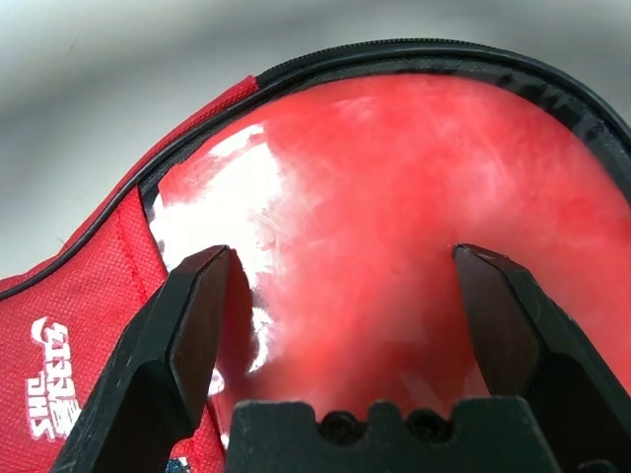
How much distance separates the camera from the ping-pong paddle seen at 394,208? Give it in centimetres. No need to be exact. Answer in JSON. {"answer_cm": 12}
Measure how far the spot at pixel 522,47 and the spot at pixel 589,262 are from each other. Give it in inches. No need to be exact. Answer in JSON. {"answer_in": 3}
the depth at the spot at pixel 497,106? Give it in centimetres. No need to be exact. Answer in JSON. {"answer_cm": 13}
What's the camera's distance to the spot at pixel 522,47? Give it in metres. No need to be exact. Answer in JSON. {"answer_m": 0.14}
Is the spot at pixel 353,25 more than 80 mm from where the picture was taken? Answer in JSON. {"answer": true}
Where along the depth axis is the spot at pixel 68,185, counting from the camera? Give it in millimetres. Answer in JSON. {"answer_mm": 141}
